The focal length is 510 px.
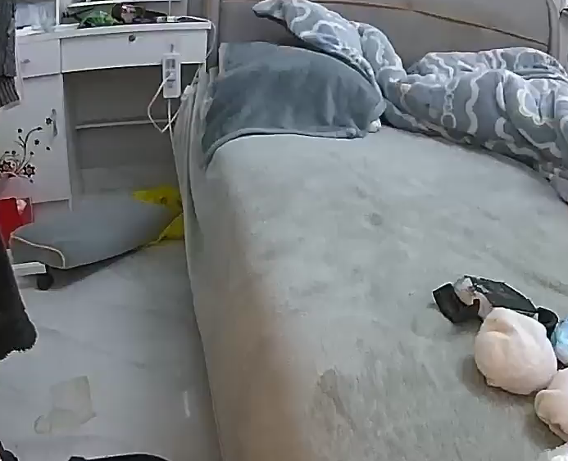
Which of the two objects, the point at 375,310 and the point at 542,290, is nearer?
the point at 375,310

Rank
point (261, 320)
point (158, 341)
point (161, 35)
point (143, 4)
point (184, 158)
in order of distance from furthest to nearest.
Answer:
point (143, 4) > point (161, 35) > point (184, 158) > point (158, 341) > point (261, 320)

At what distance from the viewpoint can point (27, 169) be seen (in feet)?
5.110

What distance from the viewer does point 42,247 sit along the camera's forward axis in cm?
124.7

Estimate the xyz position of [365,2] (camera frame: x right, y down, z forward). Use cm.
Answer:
(29.0, -86.8, 173.7)

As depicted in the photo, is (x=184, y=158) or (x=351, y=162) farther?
(x=184, y=158)

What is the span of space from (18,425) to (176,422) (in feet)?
1.034

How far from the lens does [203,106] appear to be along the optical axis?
121.3 centimetres

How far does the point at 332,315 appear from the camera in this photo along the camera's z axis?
1.460 ft

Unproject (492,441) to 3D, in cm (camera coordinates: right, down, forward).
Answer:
(13.9, 13.6, 29.2)

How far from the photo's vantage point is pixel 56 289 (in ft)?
4.110

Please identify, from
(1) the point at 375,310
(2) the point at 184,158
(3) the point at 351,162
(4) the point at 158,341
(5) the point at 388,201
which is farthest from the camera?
(2) the point at 184,158

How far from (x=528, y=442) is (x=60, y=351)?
3.286 feet

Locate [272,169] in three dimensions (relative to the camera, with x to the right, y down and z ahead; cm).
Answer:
(-1.9, -10.0, 82.0)

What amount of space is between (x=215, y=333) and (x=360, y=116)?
25.84 inches

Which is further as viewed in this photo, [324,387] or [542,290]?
[542,290]

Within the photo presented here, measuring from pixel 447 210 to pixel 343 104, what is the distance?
1.735 feet

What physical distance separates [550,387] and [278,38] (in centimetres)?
150.8

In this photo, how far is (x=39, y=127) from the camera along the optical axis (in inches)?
59.77

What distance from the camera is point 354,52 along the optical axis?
1.334 m

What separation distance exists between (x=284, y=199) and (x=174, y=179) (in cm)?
133.8

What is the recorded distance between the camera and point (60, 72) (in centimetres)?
146.6

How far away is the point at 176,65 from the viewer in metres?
1.552
